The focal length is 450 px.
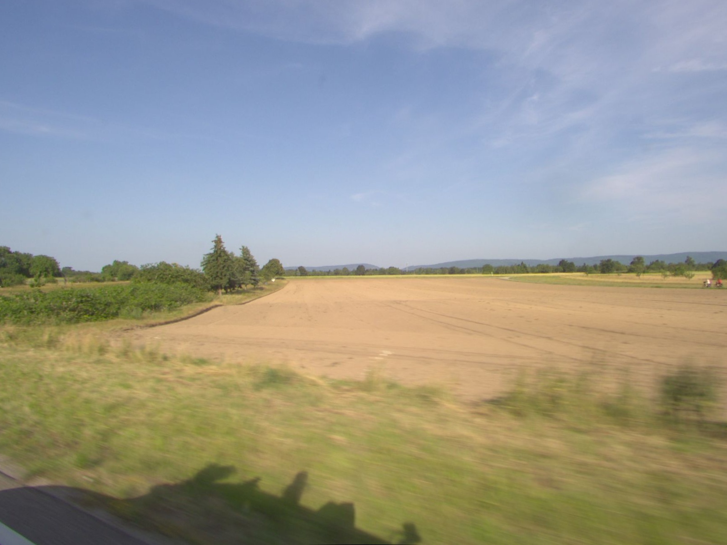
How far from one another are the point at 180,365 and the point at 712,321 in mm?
23740

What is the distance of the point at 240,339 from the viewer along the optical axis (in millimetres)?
17915

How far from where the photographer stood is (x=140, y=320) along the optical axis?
89.7 feet

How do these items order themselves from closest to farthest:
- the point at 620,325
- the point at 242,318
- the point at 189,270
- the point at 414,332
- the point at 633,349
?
the point at 633,349 < the point at 414,332 < the point at 620,325 < the point at 242,318 < the point at 189,270

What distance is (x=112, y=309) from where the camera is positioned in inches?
1034

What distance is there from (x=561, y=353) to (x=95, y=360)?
12.1 m

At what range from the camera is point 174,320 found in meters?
29.1

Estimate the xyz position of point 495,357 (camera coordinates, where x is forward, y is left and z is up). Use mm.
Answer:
(12377, -3688, -2271)

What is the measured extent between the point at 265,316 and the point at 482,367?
21.8 metres

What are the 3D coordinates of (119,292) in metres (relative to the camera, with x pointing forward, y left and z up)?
(31.33, 17.18, -1.36)

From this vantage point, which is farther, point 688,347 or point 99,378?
point 688,347

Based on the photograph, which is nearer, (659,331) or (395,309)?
(659,331)

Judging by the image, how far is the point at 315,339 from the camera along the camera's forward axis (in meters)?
16.8

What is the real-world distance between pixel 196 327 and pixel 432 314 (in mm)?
14469

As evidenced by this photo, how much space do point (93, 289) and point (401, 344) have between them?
23.6 m

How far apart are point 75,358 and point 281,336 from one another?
8.44 m

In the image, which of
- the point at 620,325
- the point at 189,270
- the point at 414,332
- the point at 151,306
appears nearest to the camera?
the point at 414,332

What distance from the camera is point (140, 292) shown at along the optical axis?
113 feet

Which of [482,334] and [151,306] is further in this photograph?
[151,306]

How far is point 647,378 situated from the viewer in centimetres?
914

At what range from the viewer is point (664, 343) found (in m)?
14.3

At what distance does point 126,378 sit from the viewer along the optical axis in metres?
7.80

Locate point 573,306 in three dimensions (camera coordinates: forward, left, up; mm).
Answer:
(34371, -16193, -2541)
